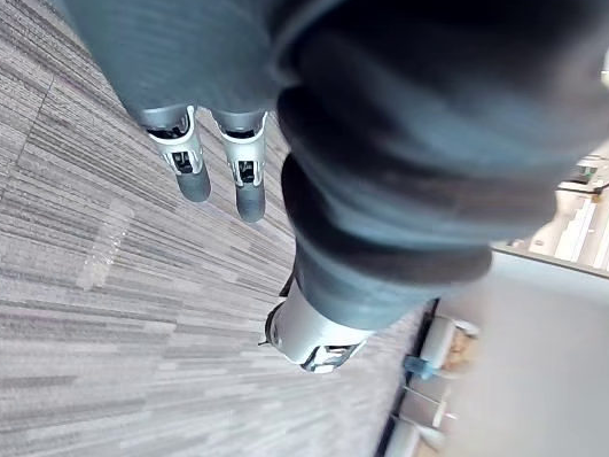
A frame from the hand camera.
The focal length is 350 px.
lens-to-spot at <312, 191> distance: 0.078 metres
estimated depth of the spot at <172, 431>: 1.006 metres
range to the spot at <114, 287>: 0.743 metres
